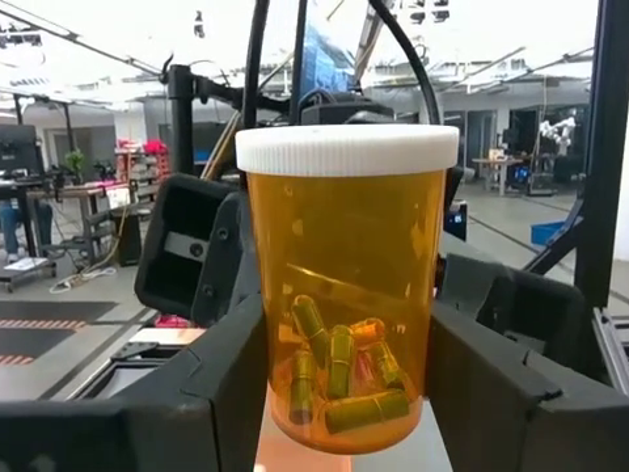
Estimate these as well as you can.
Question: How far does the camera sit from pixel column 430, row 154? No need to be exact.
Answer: 7 cm

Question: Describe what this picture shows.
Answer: A gripper holds an amber pill bottle with a white lid and several capsules inside, with a large workshop-like room full of equipment behind it.

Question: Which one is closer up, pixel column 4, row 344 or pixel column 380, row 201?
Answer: Pixel column 380, row 201

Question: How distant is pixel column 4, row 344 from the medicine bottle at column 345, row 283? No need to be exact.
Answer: 334 cm

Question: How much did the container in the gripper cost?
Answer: I can't tell from the photo.

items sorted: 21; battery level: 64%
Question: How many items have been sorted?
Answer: 21 items

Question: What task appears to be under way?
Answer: The gripper seems to be picking up or moving a pill bottle.

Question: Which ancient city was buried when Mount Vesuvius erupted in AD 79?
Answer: Pompeii was buried by the eruption.

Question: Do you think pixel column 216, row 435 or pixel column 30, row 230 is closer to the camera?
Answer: Pixel column 216, row 435

